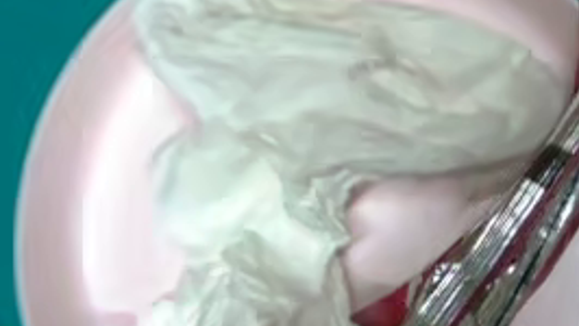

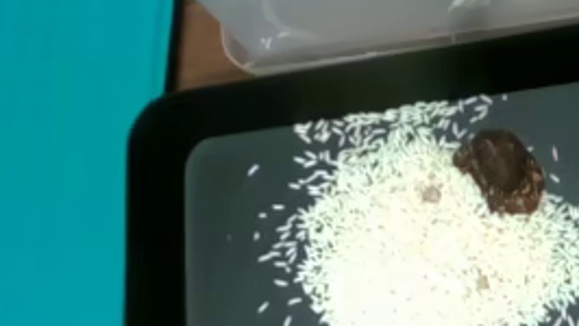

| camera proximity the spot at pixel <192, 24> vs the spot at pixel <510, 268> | The spot at pixel <510, 268>. |
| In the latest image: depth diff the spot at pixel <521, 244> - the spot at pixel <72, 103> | -4 inches. |
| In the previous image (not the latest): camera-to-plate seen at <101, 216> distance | 9 inches. |
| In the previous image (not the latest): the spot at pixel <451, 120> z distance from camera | 7 inches. |
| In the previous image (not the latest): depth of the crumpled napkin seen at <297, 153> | 8 inches. |
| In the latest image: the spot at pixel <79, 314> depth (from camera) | 14 inches. |
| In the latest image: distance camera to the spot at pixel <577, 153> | 12 inches. |
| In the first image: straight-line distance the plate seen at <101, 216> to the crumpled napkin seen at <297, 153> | 3 inches. |
